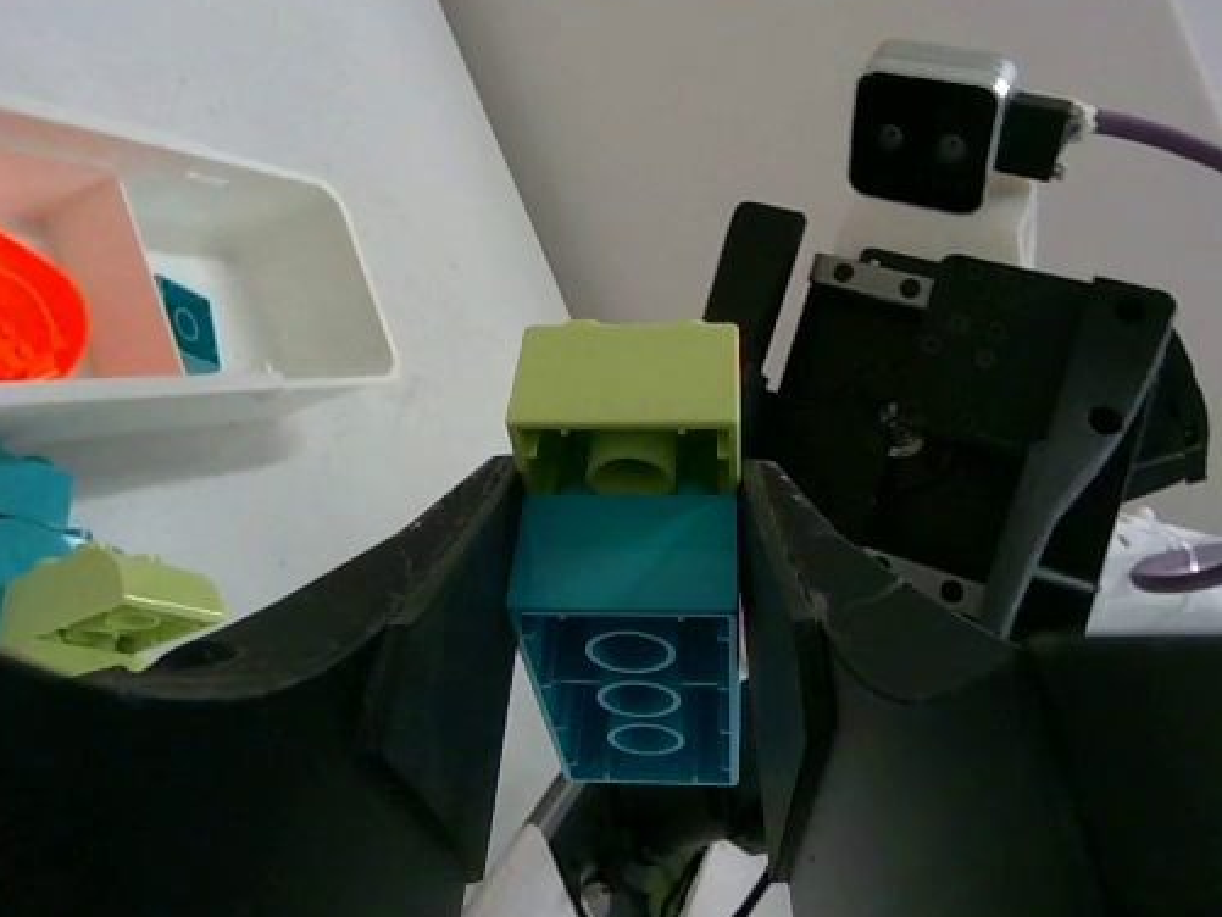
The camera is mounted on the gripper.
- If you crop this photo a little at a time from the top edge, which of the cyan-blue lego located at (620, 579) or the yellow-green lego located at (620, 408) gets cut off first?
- the yellow-green lego
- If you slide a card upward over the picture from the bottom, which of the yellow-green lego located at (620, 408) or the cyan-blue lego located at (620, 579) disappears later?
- the yellow-green lego
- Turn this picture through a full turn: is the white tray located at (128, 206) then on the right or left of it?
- left
